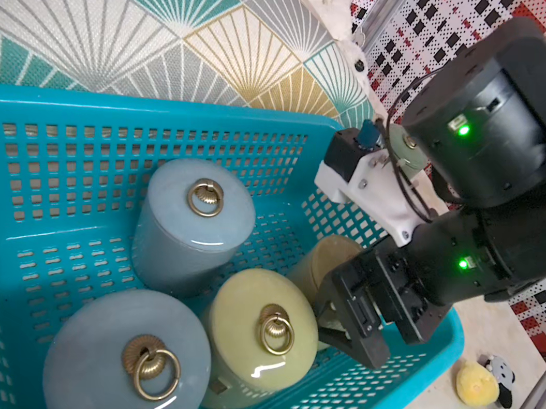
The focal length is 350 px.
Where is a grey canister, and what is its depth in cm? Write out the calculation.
Pixel: (197, 212)
Opposite edges: (140, 213), (241, 243)
Size in pixels = √((241 - 140)² + (243 - 213)²) = 105 px
Real size ≈ 7.4 cm
Distance = focal length × real size / size in pixels = 350 × 7.4 / 105 = 24.7 cm
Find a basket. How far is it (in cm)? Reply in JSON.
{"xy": [0, 193], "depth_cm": 23.3}
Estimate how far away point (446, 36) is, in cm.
71.2
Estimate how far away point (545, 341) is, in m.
0.651
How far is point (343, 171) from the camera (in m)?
0.259
